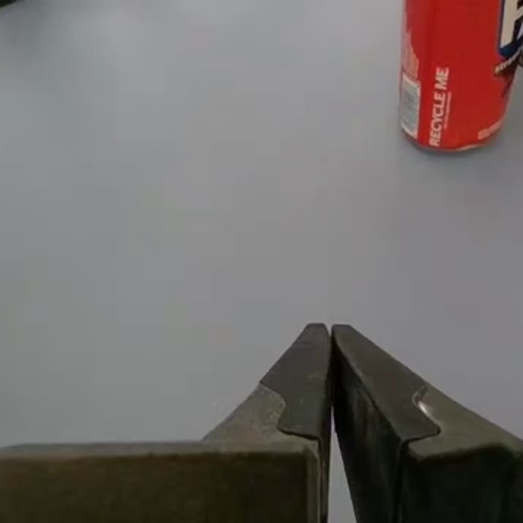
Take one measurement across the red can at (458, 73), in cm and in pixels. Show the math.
Real size ≈ 6.1 cm
Opposite edges: (401, 71), (513, 76)
Apparent size = √((513 − 401)² + (76 − 71)²) = 112 px
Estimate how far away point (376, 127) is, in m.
0.324
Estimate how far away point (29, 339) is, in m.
0.270
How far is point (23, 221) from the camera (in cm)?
32.6
